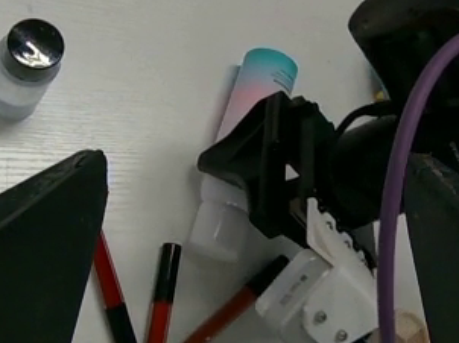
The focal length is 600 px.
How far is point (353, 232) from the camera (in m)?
0.342
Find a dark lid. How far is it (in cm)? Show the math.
Location: (23, 69)
Endpoints: (30, 79), (37, 20)
Size in the image = √((37 − 30)² + (79 − 20)²) = 59 px
Real size ≈ 3.2 cm
Depth = focal length × real size / size in the image = 600 × 3.2 / 59 = 32.5 cm
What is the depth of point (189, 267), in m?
0.416
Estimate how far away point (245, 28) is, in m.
0.507
